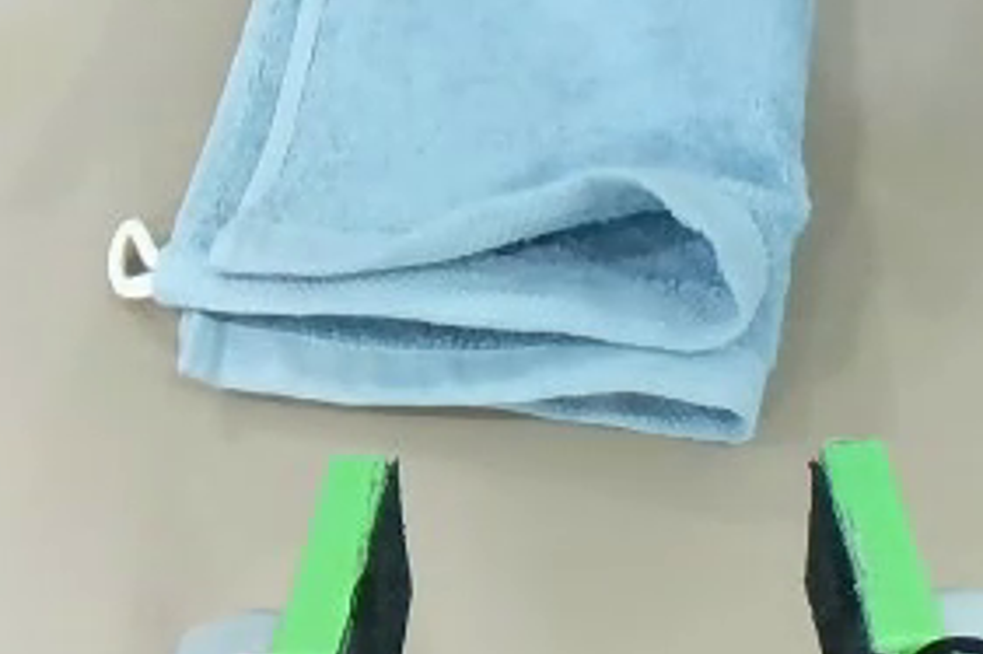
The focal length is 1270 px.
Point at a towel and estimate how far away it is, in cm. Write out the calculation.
Pixel: (494, 180)
Endpoints: (213, 118), (802, 175)
Apparent span = √((802 − 213)² + (175 − 118)²) = 592 px
Physical span ≈ 18.5 cm
Depth = focal length × physical span / apparent span = 1270 × 18.5 / 592 = 39.7 cm
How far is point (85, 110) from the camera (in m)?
0.400
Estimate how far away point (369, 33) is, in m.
0.406
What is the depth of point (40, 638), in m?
0.312
